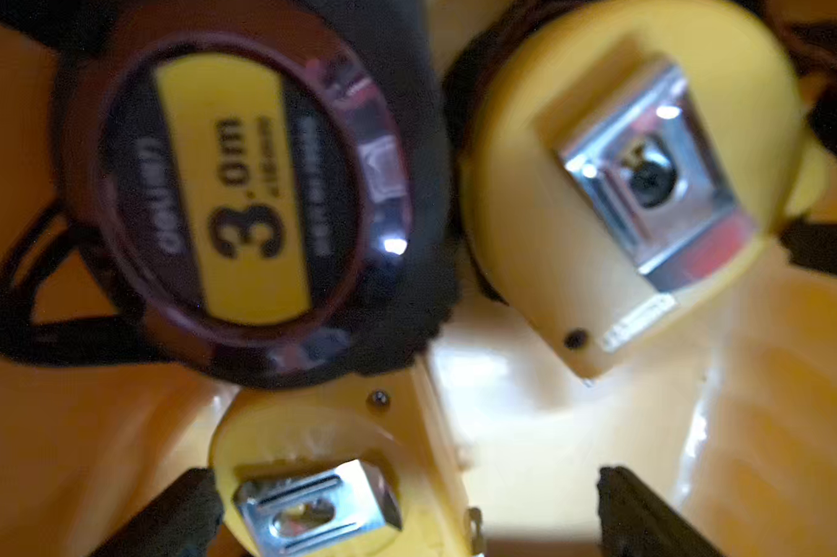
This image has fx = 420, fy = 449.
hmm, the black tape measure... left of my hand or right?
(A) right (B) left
B

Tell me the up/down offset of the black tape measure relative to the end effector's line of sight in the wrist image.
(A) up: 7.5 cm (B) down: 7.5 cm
A

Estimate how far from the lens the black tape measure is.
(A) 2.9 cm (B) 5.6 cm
B

